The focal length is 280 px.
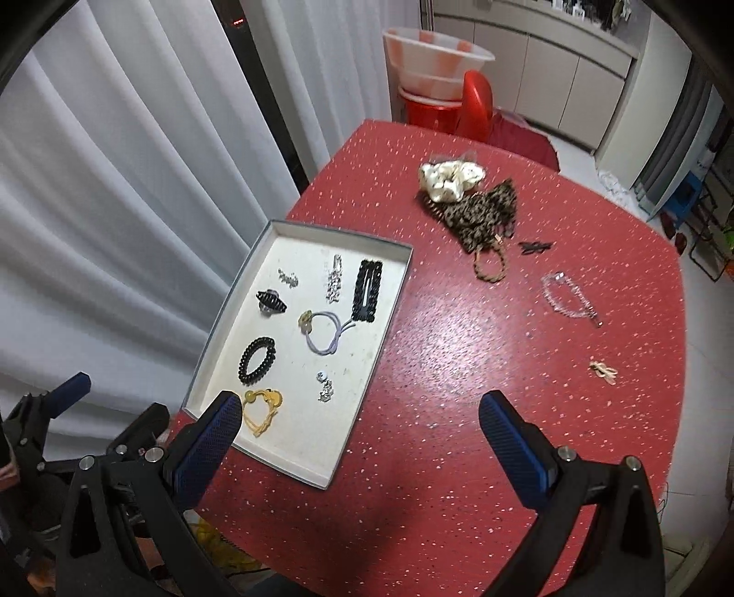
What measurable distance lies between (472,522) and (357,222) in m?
0.42

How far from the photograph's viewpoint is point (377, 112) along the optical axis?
84.9 cm

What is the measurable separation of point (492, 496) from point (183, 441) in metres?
0.31

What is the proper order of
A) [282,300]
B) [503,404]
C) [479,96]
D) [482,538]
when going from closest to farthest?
1. [503,404]
2. [482,538]
3. [282,300]
4. [479,96]

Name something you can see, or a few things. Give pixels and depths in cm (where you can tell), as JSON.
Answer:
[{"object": "small dark clip", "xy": [535, 248], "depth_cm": 33.2}, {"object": "leopard scrunchie", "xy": [486, 214], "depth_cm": 33.0}, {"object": "bare table", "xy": [459, 368], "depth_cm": 29.7}, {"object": "bracelet", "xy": [569, 299]}, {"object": "tray", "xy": [390, 294], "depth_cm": 33.9}]

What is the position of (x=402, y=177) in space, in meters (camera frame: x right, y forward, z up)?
(0.069, 0.413, 0.218)

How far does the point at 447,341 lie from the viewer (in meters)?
0.31

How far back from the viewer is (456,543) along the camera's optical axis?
0.724 ft

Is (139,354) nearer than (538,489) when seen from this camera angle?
No

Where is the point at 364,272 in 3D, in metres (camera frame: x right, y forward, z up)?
(0.007, 0.343, 0.049)

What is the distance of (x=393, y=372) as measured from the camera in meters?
0.31

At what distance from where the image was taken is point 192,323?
543 millimetres

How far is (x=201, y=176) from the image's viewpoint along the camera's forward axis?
0.39 m

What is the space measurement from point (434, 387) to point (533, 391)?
0.400 feet

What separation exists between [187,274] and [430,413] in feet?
1.50

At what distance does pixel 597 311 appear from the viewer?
0.944 feet

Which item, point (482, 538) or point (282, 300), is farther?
point (282, 300)

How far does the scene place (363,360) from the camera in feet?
1.03
